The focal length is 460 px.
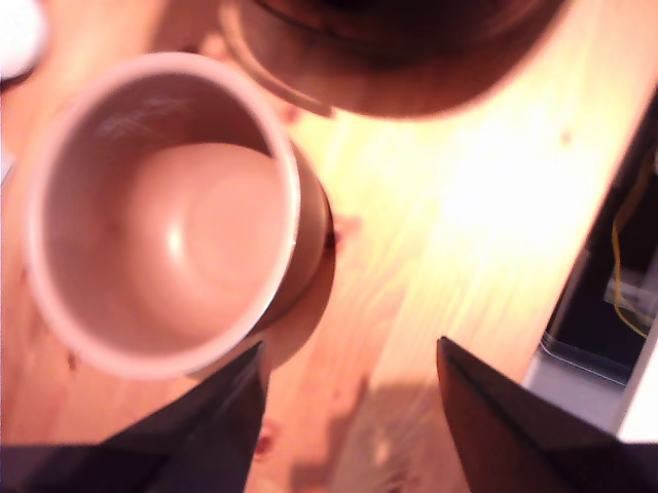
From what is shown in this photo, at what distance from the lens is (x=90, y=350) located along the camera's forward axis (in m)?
0.253

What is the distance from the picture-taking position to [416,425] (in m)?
0.311

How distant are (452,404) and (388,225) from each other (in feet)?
0.726

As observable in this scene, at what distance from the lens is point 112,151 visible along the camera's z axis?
0.308 meters

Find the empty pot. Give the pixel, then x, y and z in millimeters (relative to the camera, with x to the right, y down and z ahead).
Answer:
(165, 216), at (-130, -22, 363)

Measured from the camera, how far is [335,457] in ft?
1.068

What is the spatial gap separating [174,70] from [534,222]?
238 mm

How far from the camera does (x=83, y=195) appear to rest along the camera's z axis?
0.993 ft

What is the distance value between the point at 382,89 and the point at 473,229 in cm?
12.2

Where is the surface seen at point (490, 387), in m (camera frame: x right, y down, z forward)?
(0.033, 0.030, 0.098)

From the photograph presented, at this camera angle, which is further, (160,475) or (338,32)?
(338,32)

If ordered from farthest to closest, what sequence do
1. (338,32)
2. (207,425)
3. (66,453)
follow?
(338,32) > (207,425) > (66,453)

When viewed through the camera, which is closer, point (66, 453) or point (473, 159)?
point (66, 453)

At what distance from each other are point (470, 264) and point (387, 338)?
0.076 metres

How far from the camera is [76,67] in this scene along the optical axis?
430 mm

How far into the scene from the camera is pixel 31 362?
41.2 cm

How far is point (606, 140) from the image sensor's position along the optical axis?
295mm

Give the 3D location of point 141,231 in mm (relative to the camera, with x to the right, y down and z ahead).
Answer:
(-142, -10, 347)
